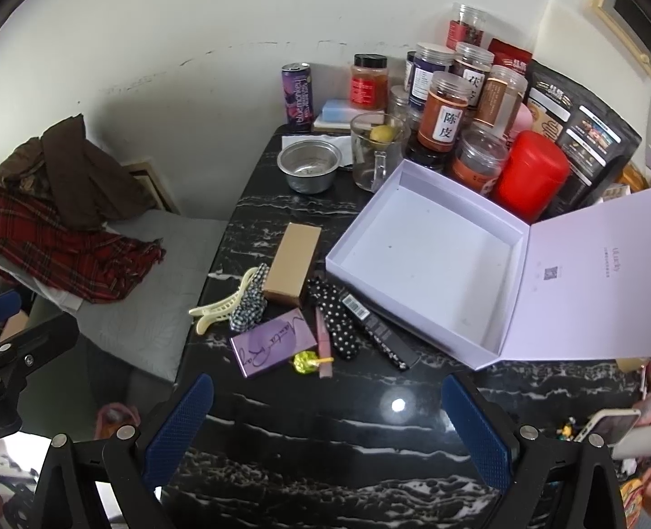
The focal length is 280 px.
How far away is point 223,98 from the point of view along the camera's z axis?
52.5 cm

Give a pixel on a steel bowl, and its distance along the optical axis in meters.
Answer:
(309, 165), 0.458 meters

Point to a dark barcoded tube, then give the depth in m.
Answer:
[379, 332], 0.292 m

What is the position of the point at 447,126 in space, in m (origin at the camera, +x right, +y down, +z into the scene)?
(0.169, -0.199, 0.334)

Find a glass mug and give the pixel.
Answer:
(374, 152)

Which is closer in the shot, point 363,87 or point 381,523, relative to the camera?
point 381,523

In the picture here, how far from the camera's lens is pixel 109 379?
2.636 ft

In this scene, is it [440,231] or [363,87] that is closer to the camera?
[440,231]

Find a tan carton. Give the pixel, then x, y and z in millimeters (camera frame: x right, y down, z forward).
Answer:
(292, 266), at (-39, 2, 324)

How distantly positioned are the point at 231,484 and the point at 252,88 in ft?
2.255

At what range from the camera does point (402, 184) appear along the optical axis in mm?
432

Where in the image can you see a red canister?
[532,174]

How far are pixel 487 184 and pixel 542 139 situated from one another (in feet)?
0.422

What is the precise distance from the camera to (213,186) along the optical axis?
0.781 meters

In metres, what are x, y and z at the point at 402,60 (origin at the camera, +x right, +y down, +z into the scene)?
(0.141, -0.387, 0.406)

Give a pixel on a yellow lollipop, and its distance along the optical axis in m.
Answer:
(309, 362), 0.280 m

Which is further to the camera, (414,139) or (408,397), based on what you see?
(414,139)

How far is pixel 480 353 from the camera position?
0.825 ft

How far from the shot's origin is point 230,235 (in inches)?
15.72

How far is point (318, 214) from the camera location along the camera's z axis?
0.413 metres

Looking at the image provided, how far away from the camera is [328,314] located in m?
0.302

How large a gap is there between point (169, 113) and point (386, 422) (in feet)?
2.597

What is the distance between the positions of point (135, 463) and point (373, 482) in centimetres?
27.3
